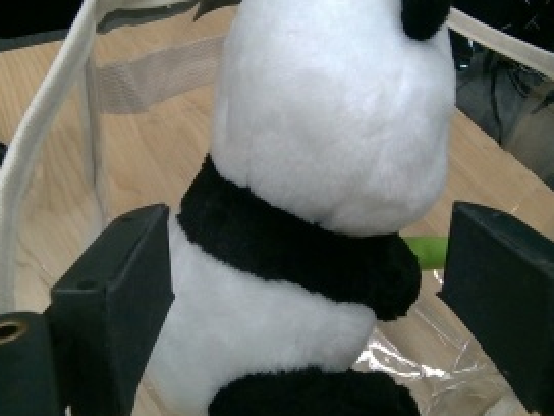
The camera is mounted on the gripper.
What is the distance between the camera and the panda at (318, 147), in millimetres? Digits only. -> 142
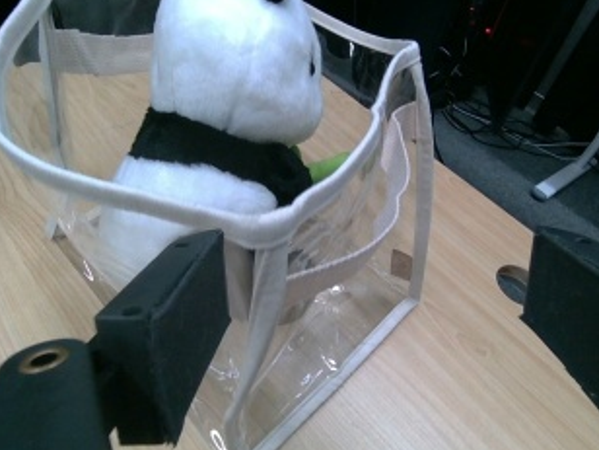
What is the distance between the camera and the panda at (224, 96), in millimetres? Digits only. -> 219
